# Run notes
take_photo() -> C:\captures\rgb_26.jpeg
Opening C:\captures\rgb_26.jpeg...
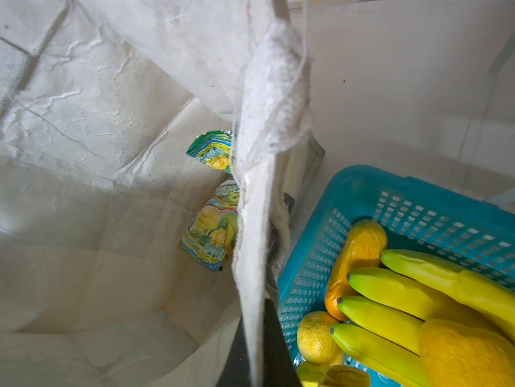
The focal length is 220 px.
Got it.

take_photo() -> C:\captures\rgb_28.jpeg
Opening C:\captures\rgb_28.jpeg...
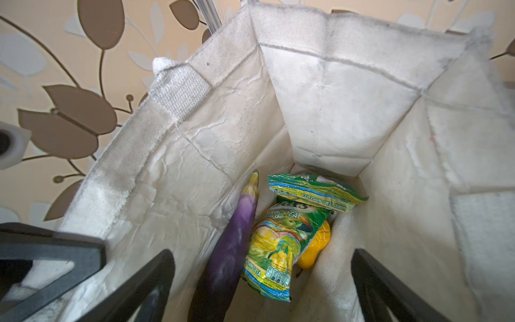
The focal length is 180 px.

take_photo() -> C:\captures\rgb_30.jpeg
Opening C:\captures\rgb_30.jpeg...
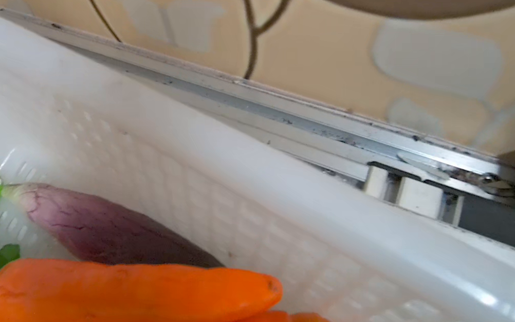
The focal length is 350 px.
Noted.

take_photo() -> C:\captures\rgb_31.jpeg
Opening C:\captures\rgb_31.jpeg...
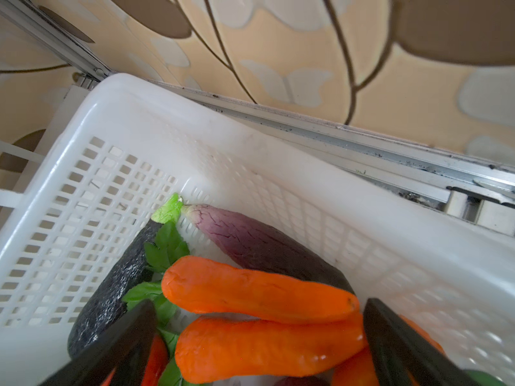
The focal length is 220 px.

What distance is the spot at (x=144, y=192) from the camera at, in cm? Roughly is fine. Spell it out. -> twenty-one centimetres
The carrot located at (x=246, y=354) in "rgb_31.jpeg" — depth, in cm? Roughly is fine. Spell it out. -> twelve centimetres
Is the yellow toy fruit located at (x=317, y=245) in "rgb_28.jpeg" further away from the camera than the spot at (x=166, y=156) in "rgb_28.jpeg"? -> yep
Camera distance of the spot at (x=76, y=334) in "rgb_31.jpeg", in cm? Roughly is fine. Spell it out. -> nineteen centimetres
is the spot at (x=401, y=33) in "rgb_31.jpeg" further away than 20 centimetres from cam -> nope
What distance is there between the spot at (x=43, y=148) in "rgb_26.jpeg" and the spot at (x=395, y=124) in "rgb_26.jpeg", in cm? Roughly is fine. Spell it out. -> forty-three centimetres
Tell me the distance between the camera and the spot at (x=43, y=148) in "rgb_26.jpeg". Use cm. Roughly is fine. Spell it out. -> twenty centimetres
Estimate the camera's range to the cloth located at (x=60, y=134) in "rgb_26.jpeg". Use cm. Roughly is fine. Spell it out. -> twenty centimetres
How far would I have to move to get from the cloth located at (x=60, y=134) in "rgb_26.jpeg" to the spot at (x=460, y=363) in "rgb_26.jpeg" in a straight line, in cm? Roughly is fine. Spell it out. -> thirty-nine centimetres
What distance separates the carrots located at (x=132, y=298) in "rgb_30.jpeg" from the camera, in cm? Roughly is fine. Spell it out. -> twelve centimetres
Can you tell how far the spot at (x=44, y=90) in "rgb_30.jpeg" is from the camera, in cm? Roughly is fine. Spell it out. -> twelve centimetres
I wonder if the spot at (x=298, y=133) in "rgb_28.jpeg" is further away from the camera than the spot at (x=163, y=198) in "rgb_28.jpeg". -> yep
